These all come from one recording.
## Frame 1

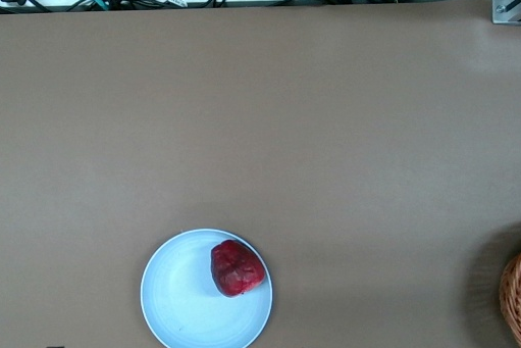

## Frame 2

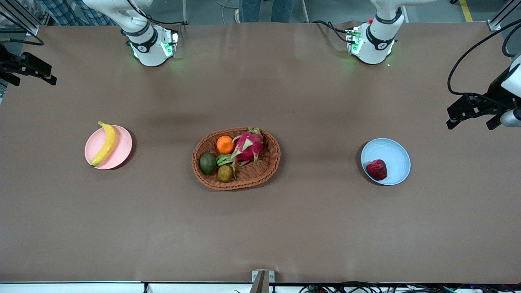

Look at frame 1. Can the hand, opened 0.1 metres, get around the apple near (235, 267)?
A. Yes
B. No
A
